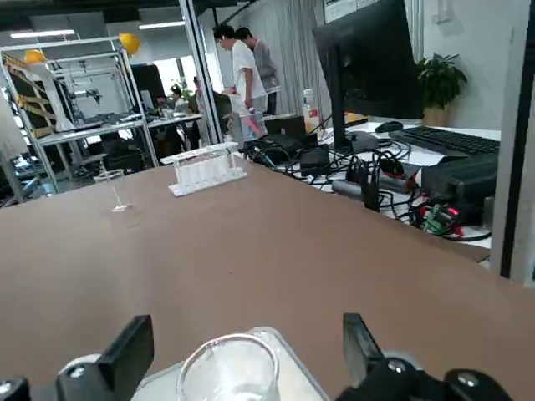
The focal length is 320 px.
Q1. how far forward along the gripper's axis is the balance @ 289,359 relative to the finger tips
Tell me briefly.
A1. Close to 10.8 cm.

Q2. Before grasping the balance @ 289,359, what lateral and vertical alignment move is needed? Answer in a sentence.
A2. The move is 2.6 cm right and 9.3 cm down.

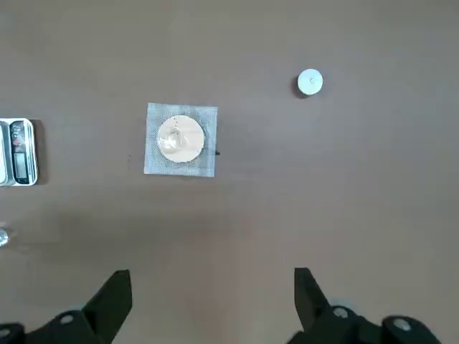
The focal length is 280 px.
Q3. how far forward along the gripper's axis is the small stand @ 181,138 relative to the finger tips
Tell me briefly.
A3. Close to 34.8 cm.

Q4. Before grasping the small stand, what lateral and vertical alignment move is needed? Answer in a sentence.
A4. The move is 7.9 cm left and 7.6 cm up.

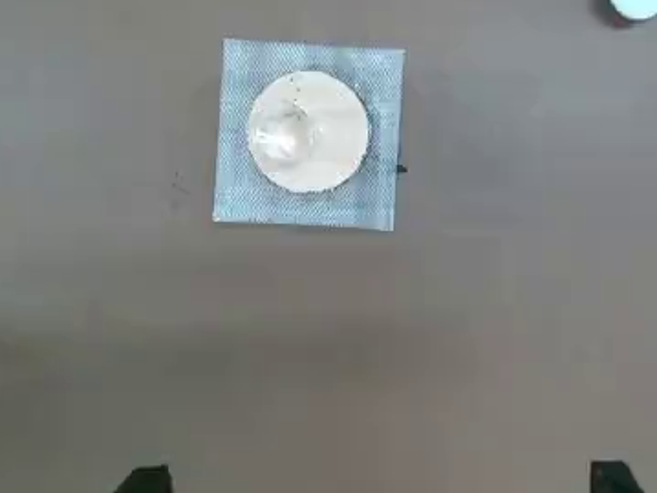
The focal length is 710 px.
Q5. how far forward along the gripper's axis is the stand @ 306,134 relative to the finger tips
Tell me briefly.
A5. Close to 34.1 cm.

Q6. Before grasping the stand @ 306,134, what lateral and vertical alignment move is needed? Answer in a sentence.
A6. The move is 7.5 cm left and 7.4 cm up.

